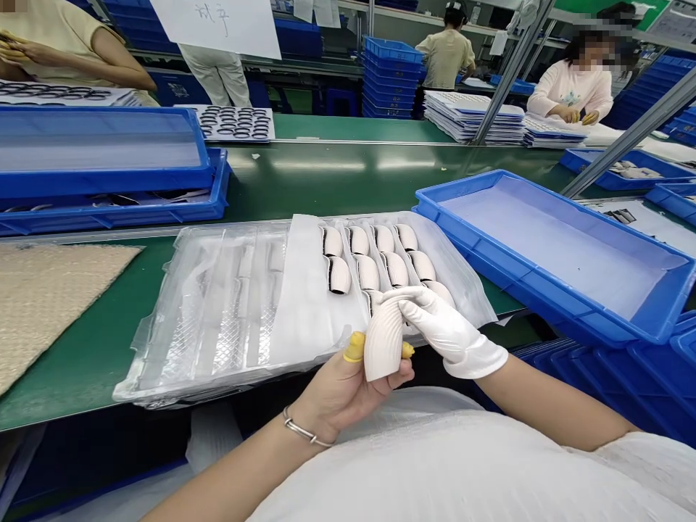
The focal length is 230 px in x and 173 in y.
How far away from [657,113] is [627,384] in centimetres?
79.2

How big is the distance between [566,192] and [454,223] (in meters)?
0.55

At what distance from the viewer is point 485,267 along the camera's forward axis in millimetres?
445

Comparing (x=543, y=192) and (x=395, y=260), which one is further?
(x=543, y=192)

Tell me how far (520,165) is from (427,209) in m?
1.20

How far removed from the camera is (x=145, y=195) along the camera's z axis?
2.455 ft

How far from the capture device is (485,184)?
0.61 meters

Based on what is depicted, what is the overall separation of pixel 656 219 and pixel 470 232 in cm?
92.9

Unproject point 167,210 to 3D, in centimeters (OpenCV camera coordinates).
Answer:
(-39.2, -15.0, 62.6)

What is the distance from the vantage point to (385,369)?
0.667ft

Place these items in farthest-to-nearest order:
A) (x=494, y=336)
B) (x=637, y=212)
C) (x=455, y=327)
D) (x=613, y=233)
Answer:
(x=494, y=336) > (x=637, y=212) > (x=613, y=233) > (x=455, y=327)

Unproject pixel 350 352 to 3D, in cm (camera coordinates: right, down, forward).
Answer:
(0.5, 11.8, 22.7)

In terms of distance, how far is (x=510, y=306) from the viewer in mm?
438

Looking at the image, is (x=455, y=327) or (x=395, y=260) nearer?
(x=455, y=327)

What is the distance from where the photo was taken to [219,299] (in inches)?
17.63

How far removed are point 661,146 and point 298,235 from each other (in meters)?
2.44

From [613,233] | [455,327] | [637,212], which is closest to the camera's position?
[455,327]

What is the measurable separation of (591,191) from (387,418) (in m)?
1.42

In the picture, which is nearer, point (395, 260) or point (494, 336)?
point (395, 260)

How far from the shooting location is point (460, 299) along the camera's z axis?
0.36m

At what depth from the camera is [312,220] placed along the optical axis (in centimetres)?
51.0

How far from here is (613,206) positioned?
0.65 meters

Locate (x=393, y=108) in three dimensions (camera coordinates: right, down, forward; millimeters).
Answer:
(417, -1789, 1959)
